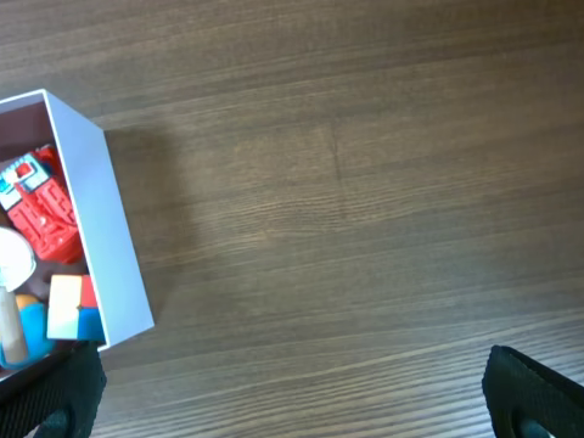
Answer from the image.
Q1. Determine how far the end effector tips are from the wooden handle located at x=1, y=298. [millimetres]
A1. Approximately 286 millimeters.

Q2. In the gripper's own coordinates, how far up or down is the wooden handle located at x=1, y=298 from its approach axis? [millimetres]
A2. Down 101 millimeters.

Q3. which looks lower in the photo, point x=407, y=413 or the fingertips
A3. Point x=407, y=413.

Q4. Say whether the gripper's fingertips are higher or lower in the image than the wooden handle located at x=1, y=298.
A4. Lower.

